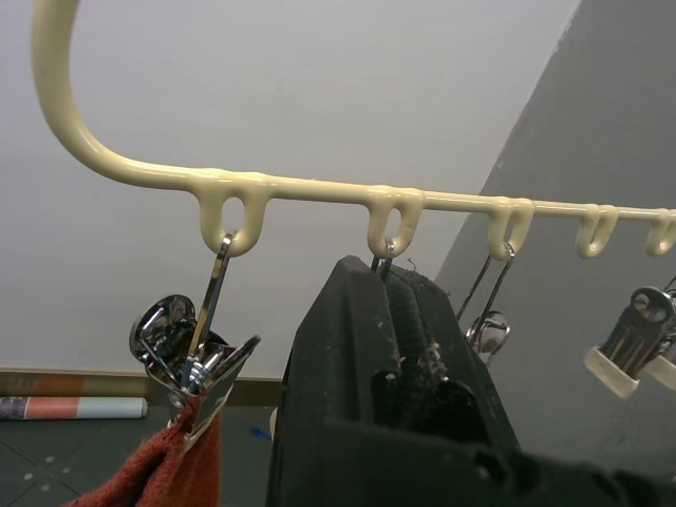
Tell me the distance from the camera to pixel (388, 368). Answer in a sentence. The distance between the camera and pixel (388, 368) comes out to 63 millimetres.
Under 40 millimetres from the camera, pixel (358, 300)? nope
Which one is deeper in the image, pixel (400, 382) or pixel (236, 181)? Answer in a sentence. Of pixel (236, 181) and pixel (400, 382), the more distant from the viewpoint is pixel (236, 181).
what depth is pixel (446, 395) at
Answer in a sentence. In this image, the depth of pixel (446, 395) is roughly 64 millimetres.
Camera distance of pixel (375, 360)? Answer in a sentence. Pixel (375, 360) is at a depth of 64 millimetres.
